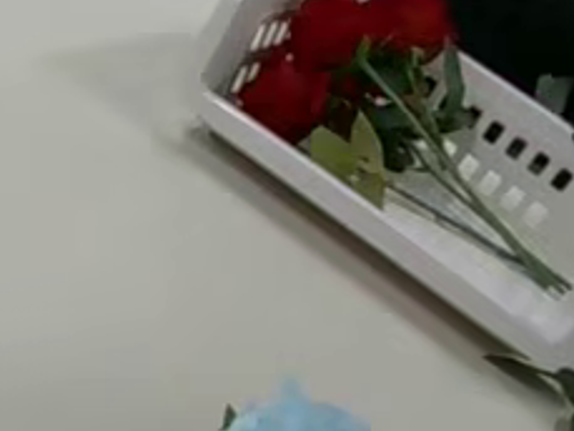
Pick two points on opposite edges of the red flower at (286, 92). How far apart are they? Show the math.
Real size ≈ 6.1 cm
Opposite edges: (260, 71), (319, 119)
Size in the image = √((319 - 260)² + (119 - 71)²) = 76 px
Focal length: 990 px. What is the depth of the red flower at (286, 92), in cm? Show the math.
Depth = focal length × real size / size in the image = 990 × 6.1 / 76 = 79.5 cm
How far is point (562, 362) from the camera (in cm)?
67.8
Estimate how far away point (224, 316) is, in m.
0.593
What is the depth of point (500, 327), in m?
0.688
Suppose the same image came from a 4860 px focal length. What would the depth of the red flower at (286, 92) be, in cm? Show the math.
Depth = focal length × real size / size in the image = 4860 × 6.1 / 76 = 390.1 cm
